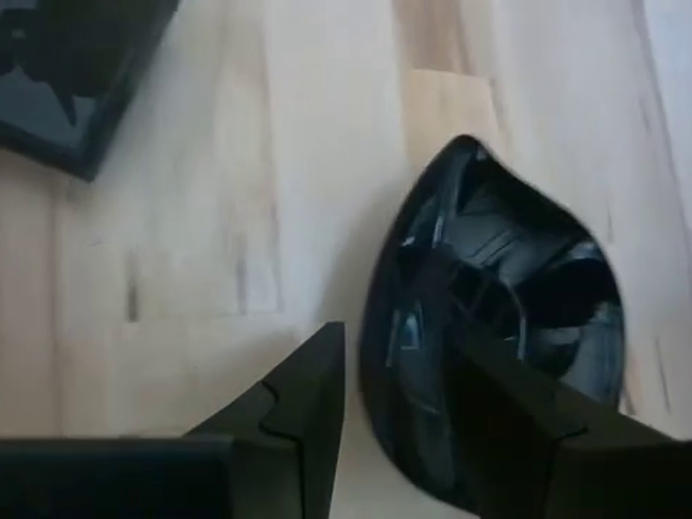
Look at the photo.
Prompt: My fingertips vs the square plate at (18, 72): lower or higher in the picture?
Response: The fingertips are lower in the picture.

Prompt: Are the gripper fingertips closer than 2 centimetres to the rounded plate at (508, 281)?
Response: no

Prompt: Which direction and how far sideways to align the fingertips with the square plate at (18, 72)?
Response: 8.7 centimetres left, approximately.

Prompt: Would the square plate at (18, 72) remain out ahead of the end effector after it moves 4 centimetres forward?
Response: no

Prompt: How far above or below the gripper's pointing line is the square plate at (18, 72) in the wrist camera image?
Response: That's 5.9 centimetres up, gripper frame.

